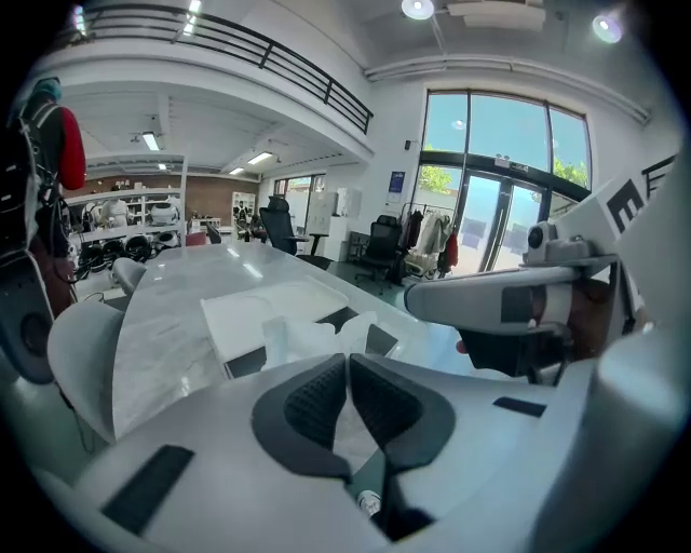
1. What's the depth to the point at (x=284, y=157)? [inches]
Roughly 150.5 in.
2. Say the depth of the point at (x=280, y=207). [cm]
Roughly 160.6 cm.
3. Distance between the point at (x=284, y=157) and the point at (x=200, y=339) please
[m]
Roughly 5.202 m.
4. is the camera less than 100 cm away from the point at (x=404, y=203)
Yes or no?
No.
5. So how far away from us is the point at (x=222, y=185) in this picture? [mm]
Roughly 4512 mm.
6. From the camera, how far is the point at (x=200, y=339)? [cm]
Roughly 23.5 cm.
